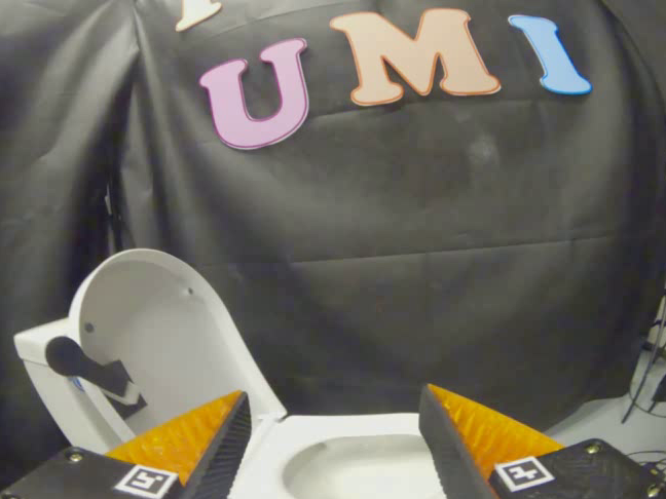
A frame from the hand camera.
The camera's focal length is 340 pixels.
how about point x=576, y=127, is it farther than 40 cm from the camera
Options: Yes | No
Yes
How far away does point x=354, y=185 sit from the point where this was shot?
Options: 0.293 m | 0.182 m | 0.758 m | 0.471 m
0.758 m
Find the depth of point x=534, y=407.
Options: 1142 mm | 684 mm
684 mm
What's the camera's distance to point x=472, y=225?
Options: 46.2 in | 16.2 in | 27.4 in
27.4 in
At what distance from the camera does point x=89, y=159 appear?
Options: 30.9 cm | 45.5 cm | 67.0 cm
67.0 cm
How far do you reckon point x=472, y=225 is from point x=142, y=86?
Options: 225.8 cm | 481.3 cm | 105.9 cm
105.9 cm
